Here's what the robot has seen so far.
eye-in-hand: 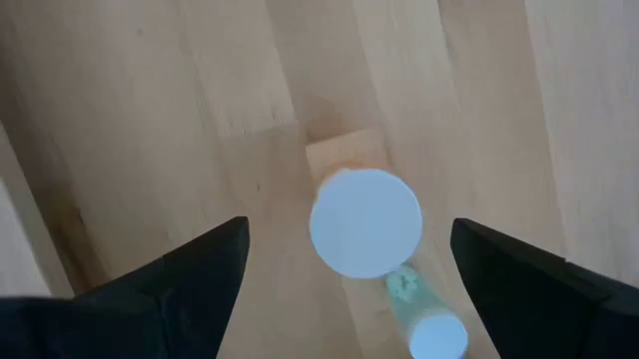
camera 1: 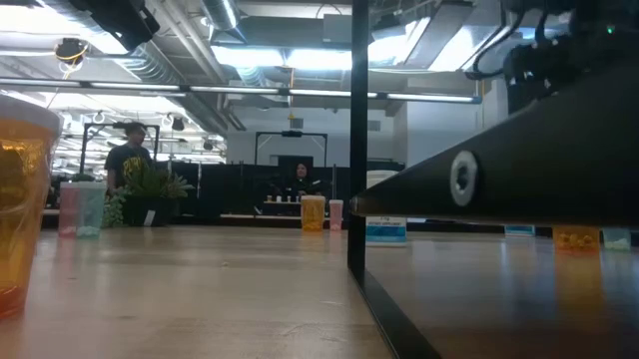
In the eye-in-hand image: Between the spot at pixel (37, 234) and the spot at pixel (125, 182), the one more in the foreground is the spot at pixel (37, 234).
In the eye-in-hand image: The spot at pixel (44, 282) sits 15 centimeters from the camera.
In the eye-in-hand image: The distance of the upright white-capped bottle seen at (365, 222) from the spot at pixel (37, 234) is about 16 centimeters.
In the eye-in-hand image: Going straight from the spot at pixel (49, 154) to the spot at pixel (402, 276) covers 22 centimeters.
